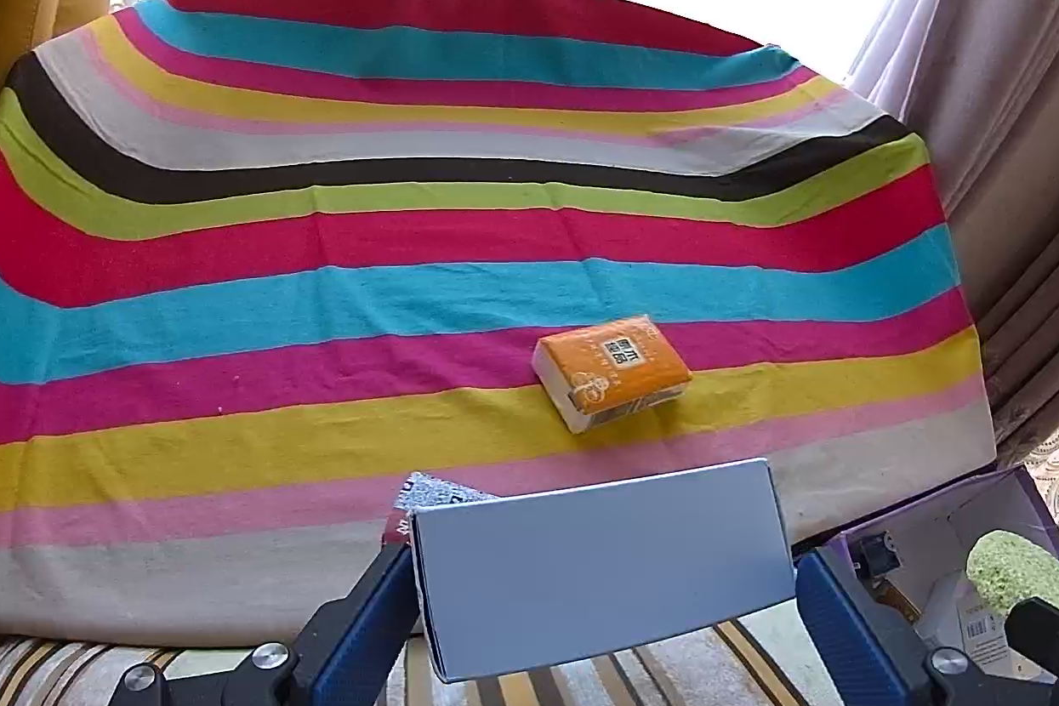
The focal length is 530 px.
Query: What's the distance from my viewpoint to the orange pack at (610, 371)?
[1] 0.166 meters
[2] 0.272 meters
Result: [2]
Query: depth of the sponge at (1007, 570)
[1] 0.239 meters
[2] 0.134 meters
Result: [2]
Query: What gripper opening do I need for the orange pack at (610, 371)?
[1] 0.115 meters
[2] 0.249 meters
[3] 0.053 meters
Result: [3]
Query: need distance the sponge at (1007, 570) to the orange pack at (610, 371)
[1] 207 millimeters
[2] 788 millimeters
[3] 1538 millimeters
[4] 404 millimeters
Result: [1]
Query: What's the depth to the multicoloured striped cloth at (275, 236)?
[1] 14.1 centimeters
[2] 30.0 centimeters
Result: [2]
